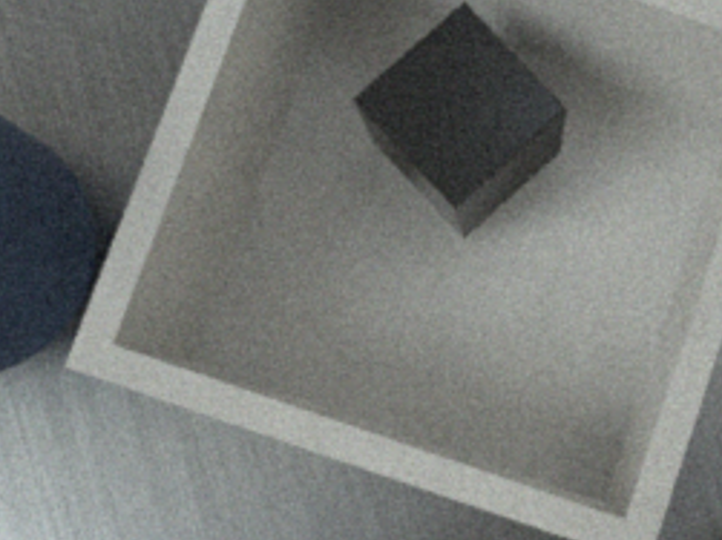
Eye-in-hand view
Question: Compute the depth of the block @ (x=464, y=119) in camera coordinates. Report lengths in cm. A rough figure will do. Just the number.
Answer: 22

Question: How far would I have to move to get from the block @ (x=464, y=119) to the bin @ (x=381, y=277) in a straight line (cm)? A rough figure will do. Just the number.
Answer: 5

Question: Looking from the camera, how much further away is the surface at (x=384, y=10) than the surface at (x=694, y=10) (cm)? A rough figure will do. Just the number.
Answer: 6

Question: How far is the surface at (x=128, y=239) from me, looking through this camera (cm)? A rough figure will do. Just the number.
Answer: 21

